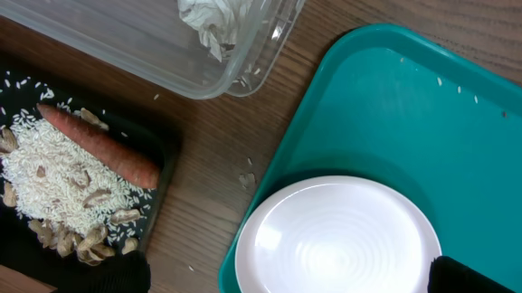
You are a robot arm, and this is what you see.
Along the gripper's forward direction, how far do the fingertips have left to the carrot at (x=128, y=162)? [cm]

The remaining forward travel before the fingers are even with the carrot at (x=128, y=162) is 15.4 centimetres.

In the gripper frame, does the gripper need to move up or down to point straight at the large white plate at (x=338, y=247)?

In gripper coordinates, the vertical direction toward the large white plate at (x=338, y=247) is down.

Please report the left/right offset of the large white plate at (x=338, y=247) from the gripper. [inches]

The left/right gap between the gripper fingers and the large white plate at (x=338, y=247) measures 1.8 inches to the right.

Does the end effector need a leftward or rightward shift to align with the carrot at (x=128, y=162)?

For alignment with the carrot at (x=128, y=162), the direction of travel is left.

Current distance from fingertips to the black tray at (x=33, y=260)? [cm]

The black tray at (x=33, y=260) is located 35.0 centimetres from the end effector's fingertips.

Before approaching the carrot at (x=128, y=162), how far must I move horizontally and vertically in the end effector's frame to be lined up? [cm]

The in-plane displacement from the gripper axis to the carrot at (x=128, y=162) amounts to 13.9 centimetres to the left and 3.7 centimetres down.

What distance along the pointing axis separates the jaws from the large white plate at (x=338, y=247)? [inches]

The remaining forward travel before the fingers are even with the large white plate at (x=338, y=247) is 5.9 inches.

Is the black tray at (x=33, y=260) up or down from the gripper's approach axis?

For pointing at the black tray at (x=33, y=260), the required vertical shift in the gripper frame is down.

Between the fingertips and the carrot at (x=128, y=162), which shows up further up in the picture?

The carrot at (x=128, y=162) is further up in the picture.

